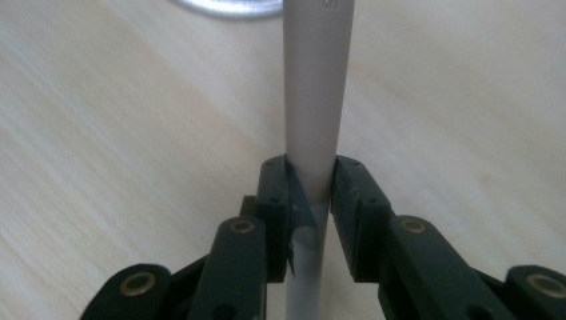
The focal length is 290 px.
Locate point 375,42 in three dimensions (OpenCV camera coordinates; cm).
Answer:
(4.9, -6.2, 15.1)

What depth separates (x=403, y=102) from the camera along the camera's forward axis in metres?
0.149

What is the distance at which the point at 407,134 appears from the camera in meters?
0.147

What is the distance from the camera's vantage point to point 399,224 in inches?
2.79

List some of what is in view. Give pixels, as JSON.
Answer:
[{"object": "handle", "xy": [314, 100]}]

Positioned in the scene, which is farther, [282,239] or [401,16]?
[401,16]

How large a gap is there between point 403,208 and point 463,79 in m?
0.074

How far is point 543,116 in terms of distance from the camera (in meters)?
0.147

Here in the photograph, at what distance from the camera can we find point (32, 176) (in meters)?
0.147

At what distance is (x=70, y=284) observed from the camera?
0.143 meters

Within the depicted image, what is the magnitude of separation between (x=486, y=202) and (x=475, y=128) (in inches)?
1.47

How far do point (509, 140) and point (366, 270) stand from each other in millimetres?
122

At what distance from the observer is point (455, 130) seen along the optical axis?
0.483 ft

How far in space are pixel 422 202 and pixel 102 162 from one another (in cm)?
16.4

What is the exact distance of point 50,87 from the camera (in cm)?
15.1

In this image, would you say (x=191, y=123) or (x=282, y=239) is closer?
(x=282, y=239)

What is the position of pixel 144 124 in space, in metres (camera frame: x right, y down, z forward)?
(-0.071, -0.018, 0.149)
